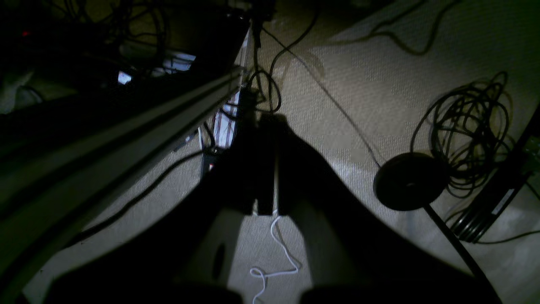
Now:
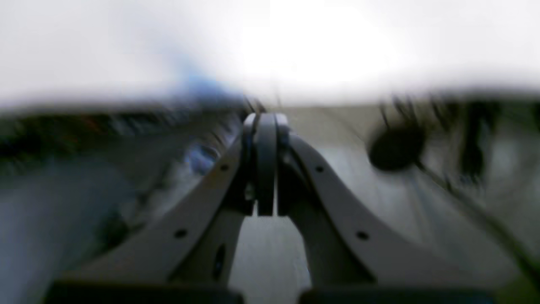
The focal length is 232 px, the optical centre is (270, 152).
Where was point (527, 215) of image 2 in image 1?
[495, 279]
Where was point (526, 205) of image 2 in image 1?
[499, 270]
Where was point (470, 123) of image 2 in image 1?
[494, 180]
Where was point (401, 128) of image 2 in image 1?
[423, 164]
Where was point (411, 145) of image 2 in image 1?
[425, 186]
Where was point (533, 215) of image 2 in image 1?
[500, 279]
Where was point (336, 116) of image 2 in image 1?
[357, 127]
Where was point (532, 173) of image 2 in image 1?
[521, 244]
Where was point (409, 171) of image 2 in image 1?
[408, 210]
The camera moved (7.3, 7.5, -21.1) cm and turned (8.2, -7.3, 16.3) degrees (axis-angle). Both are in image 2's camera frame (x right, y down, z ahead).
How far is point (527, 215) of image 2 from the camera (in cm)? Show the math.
Match in image 1: (495, 279)
Lens distortion: too large to triangulate
Depth ≈ 93.2 cm
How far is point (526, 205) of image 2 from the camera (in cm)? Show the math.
Match in image 1: (499, 270)
Lens distortion: too large to triangulate
Depth ≈ 92.0 cm
